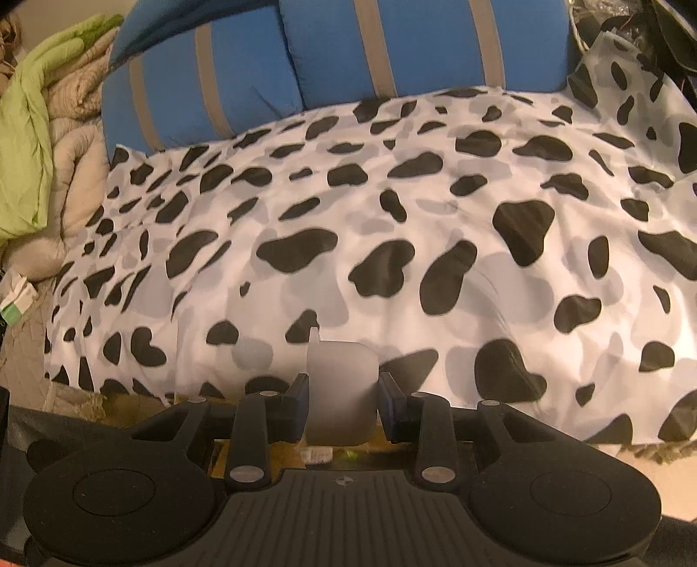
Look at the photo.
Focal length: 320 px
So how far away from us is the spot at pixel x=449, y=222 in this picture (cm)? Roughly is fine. 34 cm
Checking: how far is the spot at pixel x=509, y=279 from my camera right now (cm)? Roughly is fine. 27 cm
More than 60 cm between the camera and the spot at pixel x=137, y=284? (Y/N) N
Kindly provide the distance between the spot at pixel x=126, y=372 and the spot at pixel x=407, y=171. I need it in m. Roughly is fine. 0.51 m
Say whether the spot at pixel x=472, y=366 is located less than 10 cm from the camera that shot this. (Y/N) N
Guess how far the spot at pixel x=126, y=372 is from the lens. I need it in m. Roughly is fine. 0.41 m
